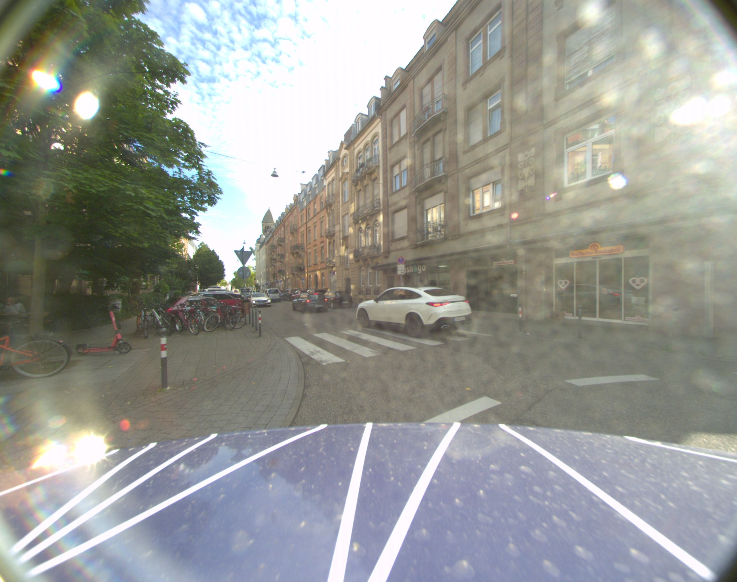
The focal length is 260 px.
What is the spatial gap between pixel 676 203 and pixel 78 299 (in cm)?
2042

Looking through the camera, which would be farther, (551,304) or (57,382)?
(551,304)

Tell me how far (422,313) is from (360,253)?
17707 millimetres

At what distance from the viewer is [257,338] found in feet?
30.7

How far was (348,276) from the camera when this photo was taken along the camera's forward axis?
26998mm

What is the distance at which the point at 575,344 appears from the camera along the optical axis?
7.15 metres

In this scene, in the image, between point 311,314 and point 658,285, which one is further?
point 311,314

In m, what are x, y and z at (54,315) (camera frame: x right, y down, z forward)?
(-11.50, 0.79, 9.45)

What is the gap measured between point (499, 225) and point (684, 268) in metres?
6.04

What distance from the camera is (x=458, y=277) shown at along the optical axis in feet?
45.6

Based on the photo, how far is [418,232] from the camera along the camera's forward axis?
16486 millimetres

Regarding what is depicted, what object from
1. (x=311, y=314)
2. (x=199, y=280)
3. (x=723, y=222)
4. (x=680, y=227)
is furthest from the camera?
(x=199, y=280)

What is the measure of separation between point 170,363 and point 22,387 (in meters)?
2.04

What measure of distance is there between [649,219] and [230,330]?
14853mm

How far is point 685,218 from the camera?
6.36 meters

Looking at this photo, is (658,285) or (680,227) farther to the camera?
(658,285)

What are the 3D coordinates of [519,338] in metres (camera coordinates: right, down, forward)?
(4.65, 1.39, 8.06)

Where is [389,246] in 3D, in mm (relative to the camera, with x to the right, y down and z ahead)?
(1503, -3629, 19865)

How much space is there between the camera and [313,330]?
10921 mm

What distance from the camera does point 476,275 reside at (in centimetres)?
1284

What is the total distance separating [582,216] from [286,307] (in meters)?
22.0

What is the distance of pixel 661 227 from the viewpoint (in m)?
6.67

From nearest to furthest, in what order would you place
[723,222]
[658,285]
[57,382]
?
[57,382] < [723,222] < [658,285]
